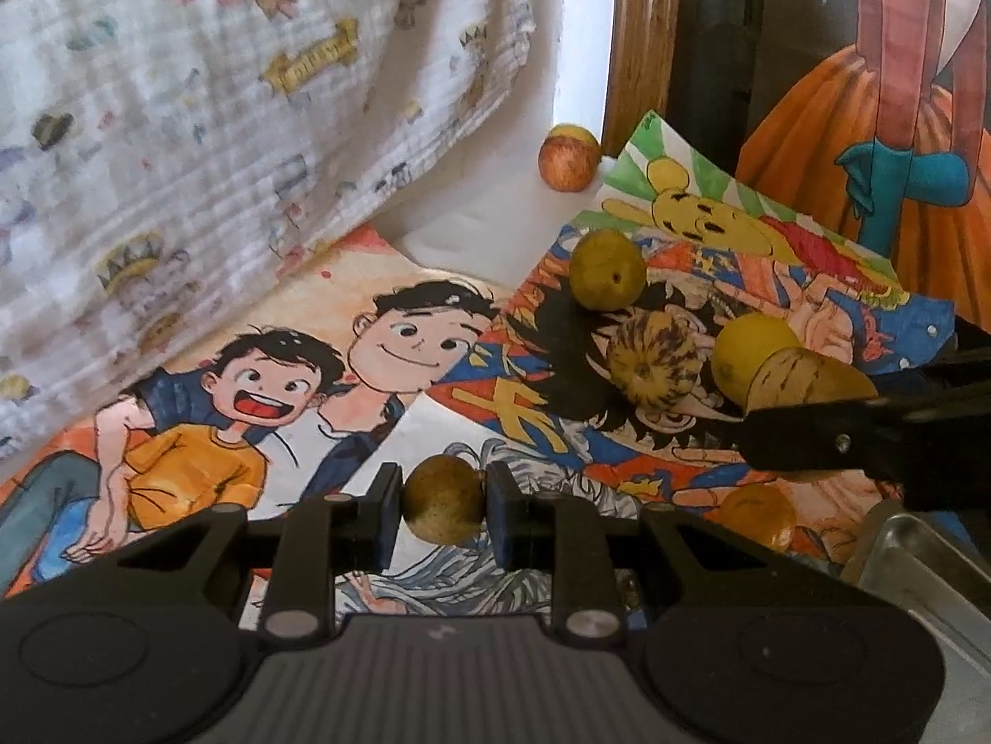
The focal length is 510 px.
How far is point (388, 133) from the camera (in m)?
0.337
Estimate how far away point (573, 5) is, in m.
0.508
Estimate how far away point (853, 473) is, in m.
0.221
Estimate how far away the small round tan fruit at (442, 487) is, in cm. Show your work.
Real size ~ 2.6 cm
Opposite edges: (442, 455), (442, 544)
Size in pixels = 544 - 455 = 89 px
Depth = focal length * real size / size in pixels = 510 * 2.6 / 89 = 14.9 cm
